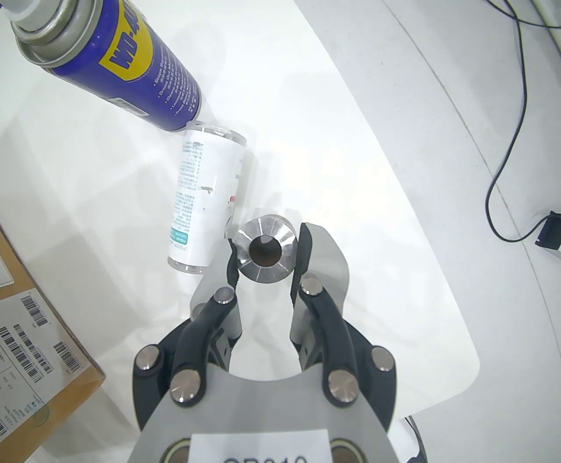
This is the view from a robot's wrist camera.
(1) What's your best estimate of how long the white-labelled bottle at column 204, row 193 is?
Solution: Approximately 9.1cm.
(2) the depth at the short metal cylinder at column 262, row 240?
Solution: Approximately 11.5cm.
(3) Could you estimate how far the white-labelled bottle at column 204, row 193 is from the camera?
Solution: Approximately 12.4cm.
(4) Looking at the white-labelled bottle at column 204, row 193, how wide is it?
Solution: Approximately 3.6cm.
